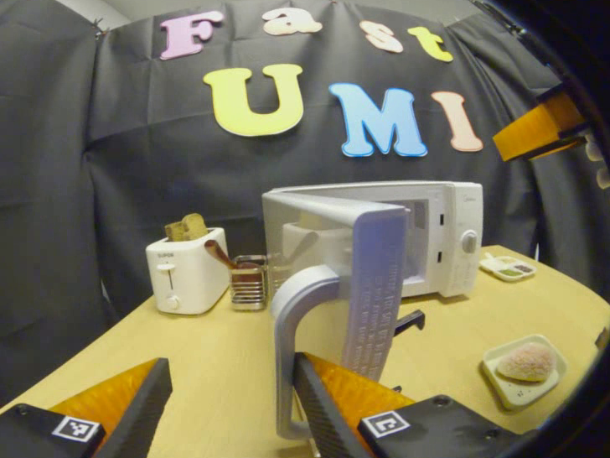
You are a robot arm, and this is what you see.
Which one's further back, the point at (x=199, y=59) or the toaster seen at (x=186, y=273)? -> point at (x=199, y=59)
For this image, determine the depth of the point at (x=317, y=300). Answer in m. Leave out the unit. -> 0.139
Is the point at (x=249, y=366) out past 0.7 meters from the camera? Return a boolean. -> False
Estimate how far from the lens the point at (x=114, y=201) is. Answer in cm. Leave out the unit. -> 75.8
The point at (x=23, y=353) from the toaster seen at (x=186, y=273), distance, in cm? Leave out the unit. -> 64.7
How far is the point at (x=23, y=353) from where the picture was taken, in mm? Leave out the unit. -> 361
